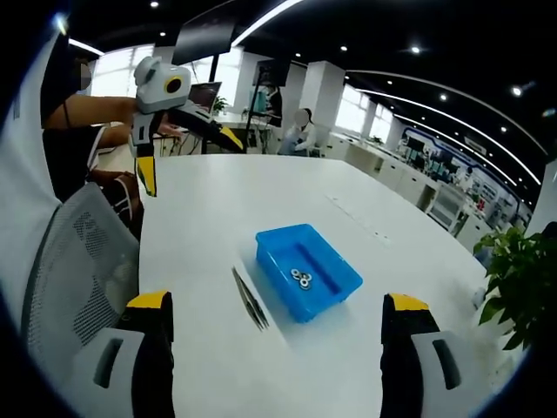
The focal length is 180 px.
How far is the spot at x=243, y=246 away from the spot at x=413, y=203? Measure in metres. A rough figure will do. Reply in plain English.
Straight-line distance, the spot at x=243, y=246 to the spot at x=413, y=203: 2.6 m.
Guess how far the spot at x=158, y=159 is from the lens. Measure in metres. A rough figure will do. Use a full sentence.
From the lens, the spot at x=158, y=159 is about 0.7 m away.
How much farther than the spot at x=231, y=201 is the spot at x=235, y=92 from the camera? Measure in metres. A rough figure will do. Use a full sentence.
Subtracting the depth of the spot at x=231, y=201 from that of the spot at x=235, y=92 gives 3.1 m.
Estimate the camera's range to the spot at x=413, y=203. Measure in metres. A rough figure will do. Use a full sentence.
The spot at x=413, y=203 appears at a camera distance of 2.0 m.
